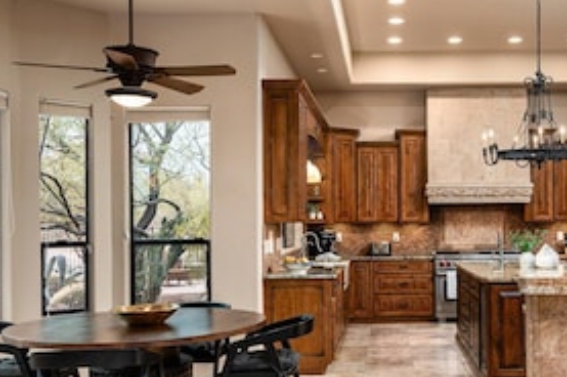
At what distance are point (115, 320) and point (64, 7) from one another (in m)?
2.91

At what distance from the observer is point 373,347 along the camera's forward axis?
300 inches

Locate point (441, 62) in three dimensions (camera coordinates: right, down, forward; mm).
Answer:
(2038, -1614, 9243)

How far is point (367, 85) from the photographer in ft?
31.4

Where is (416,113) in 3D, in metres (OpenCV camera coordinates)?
(1.86, -1.03, 10.01)

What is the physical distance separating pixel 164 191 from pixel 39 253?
1.09m

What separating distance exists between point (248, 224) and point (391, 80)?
3.97 metres

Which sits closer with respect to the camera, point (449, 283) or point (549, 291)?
point (549, 291)

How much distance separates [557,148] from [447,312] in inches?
138

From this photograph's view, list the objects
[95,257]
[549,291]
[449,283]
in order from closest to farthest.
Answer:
[549,291], [95,257], [449,283]

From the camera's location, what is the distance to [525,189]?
9.25m

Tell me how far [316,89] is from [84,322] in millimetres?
6144

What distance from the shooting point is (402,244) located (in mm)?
10012

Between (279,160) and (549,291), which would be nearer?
(549,291)

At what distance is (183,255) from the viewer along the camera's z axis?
20.8 ft

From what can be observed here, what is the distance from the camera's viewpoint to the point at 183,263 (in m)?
6.34

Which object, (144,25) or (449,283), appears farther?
(449,283)

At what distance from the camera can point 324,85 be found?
9.65 metres

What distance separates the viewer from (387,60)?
933 cm

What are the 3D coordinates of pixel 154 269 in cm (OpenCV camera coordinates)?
(-106, 69, 635)

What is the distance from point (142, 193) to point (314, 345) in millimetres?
1952

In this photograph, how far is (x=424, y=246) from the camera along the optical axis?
9.95 metres

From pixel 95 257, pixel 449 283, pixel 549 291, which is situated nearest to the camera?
pixel 549 291
